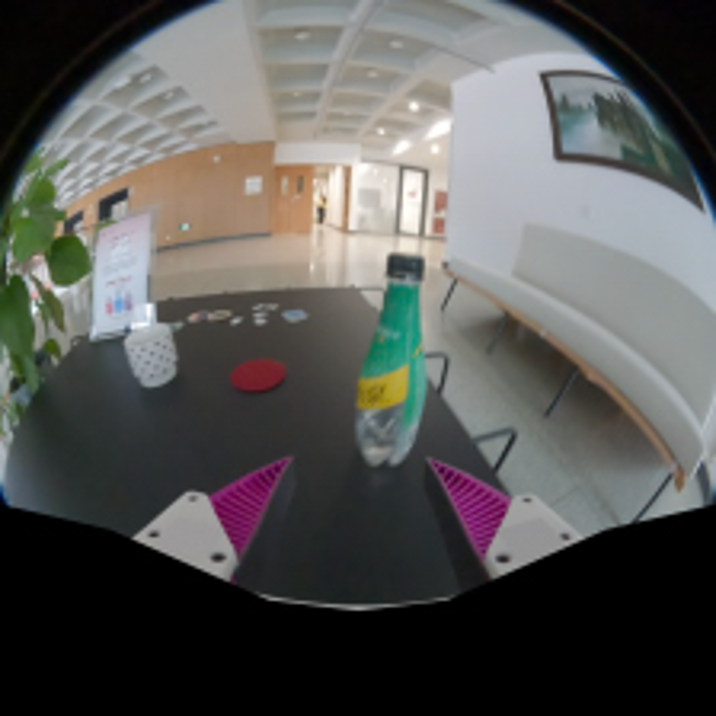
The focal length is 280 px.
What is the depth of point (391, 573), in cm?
17.6
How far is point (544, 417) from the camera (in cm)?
91.4
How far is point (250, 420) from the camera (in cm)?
33.4
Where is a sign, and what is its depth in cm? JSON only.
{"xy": [129, 270], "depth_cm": 49.2}
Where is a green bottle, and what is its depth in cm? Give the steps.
Pixel: (391, 385)
Endpoints: (364, 358), (425, 363)
Size in pixels = sqrt((425 - 364)^2 + (363 - 358)^2) = 61 px
Physical size ≈ 5.2 cm
Depth = focal length * physical size / size in pixels = 280 * 5.2 / 61 = 23.9 cm
